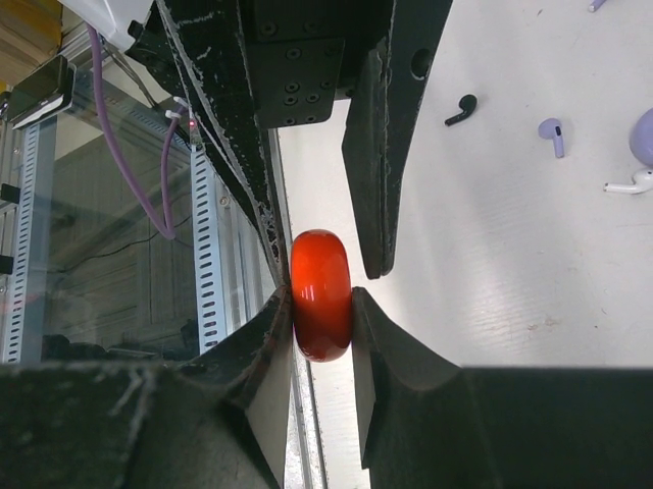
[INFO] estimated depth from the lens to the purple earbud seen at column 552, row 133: 308 mm
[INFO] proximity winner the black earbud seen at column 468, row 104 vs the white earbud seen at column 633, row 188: the white earbud
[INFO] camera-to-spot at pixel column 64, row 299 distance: 679 mm
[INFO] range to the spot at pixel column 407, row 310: 338 mm
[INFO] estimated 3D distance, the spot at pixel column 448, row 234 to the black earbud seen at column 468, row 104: 116 mm
